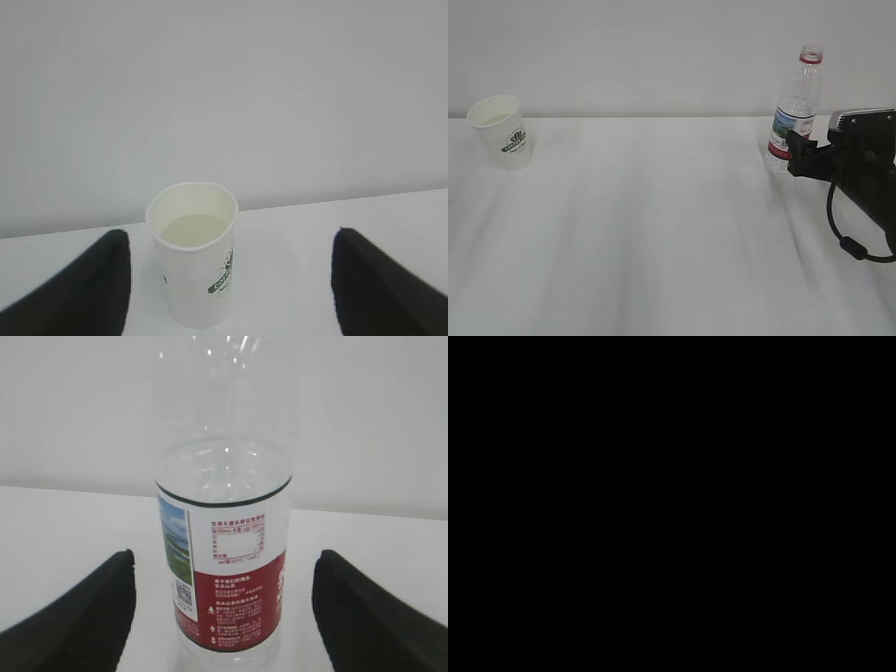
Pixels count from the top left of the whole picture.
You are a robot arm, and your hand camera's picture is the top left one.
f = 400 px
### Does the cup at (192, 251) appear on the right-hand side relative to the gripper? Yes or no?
No.

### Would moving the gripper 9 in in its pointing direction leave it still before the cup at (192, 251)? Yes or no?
No.

